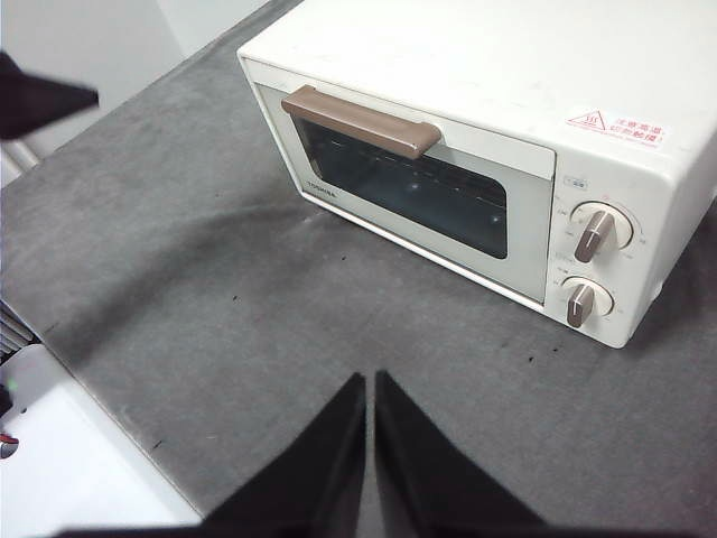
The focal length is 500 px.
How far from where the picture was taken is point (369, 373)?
1.466ft

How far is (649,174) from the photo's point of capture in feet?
0.848

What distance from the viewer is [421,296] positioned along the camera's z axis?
0.486 m

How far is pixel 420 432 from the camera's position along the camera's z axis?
9.0 cm

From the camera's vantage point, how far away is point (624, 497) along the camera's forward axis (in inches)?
13.71

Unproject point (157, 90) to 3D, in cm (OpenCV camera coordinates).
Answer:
(-35.2, -29.7, 85.2)

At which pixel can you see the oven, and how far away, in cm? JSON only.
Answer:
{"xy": [471, 146], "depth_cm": 32.9}

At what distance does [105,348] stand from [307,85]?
34.5 cm

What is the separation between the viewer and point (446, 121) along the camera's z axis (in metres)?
0.328

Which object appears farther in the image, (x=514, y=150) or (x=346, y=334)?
(x=346, y=334)

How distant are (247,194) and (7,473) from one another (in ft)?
1.233

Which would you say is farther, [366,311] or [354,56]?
[366,311]

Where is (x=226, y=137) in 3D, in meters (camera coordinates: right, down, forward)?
(-0.201, -0.186, 0.725)

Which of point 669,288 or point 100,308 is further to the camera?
point 100,308

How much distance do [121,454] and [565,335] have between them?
40.0cm

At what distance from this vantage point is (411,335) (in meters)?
0.461

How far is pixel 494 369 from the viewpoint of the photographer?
0.425m

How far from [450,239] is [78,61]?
136.5 cm
